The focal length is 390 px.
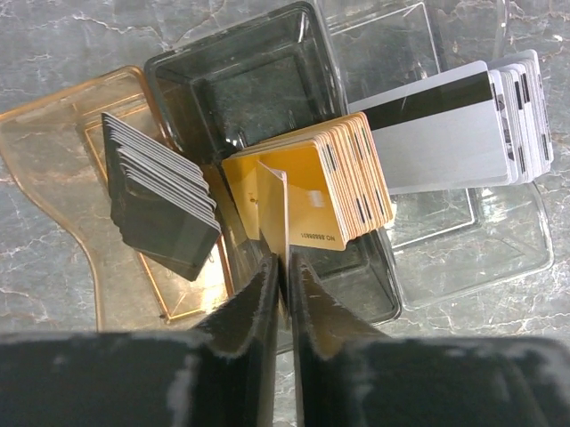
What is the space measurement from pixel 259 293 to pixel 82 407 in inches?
2.88

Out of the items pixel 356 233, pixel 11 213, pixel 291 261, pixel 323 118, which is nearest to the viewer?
pixel 291 261

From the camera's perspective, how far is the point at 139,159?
0.19 metres

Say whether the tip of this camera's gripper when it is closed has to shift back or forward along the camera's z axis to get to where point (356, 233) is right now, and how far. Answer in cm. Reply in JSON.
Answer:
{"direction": "forward", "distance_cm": 3.9}

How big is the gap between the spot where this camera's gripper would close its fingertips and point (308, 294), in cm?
4.9

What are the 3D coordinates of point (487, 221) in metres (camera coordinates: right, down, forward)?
(0.134, 0.006, 0.252)

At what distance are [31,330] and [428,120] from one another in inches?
11.94

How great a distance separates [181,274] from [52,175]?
10.6cm

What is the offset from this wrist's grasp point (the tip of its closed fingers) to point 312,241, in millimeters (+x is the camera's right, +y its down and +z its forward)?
(15, -4, 53)

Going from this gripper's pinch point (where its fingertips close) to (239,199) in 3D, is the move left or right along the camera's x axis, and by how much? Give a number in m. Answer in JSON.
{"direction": "left", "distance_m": 0.027}

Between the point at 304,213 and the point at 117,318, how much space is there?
0.17 m

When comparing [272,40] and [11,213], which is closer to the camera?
[272,40]

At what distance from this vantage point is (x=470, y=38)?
22.5 cm

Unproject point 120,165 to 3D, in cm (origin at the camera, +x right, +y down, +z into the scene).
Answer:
(-8.1, -2.3, 19.1)

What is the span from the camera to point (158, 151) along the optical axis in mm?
183

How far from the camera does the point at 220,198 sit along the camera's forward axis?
0.22 meters

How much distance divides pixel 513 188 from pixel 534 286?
0.07m

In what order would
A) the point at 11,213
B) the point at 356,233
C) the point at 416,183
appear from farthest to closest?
1. the point at 11,213
2. the point at 416,183
3. the point at 356,233

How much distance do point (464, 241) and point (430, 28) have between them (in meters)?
0.14

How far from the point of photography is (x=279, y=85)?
23.4cm

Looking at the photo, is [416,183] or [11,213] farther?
[11,213]

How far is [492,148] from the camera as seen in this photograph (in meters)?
0.18

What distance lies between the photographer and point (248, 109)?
0.24 metres

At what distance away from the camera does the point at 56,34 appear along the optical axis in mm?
230

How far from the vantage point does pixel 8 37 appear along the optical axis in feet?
0.76

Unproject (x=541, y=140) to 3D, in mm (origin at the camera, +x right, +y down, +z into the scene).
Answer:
(119, -34, 175)
